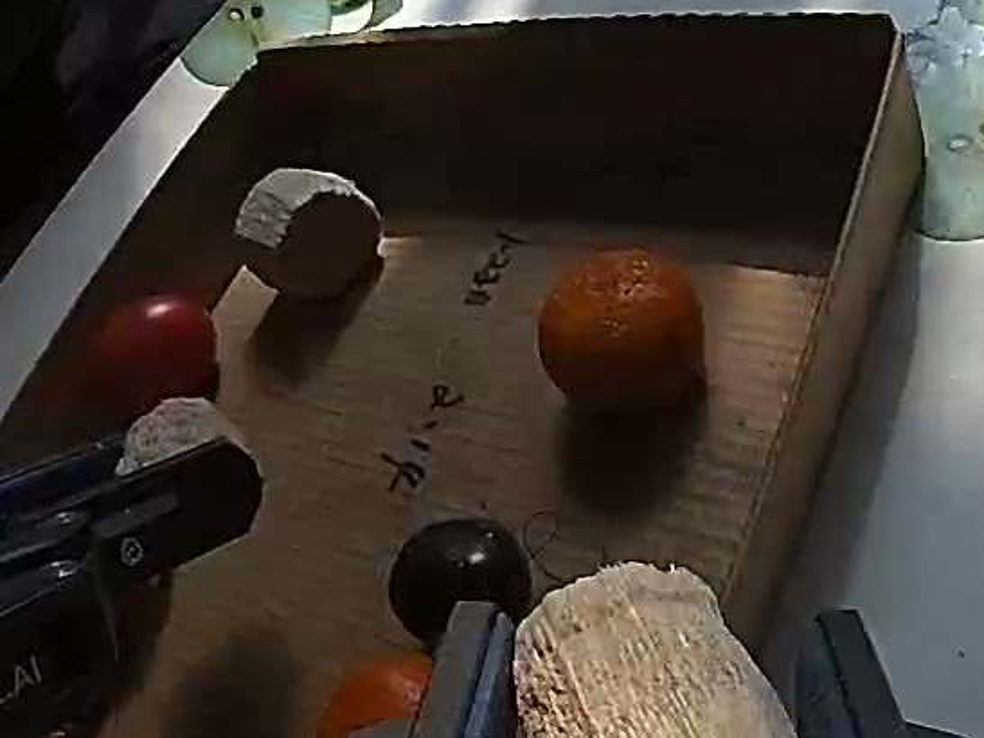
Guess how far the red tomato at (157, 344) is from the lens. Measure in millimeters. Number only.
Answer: 270
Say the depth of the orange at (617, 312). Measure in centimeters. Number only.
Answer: 20.8
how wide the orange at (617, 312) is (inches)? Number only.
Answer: 1.2
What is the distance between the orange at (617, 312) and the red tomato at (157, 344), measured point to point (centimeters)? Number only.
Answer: 13.7
